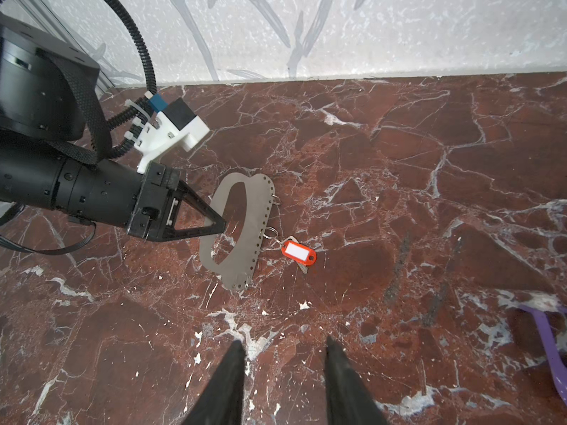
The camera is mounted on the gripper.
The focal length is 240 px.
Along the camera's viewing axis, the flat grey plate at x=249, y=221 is thirty-six centimetres out.
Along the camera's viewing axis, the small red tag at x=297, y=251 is thirty-two centimetres out.
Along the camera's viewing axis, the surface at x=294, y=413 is twenty-four centimetres out.
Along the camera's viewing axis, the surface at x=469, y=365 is twenty-three centimetres out.
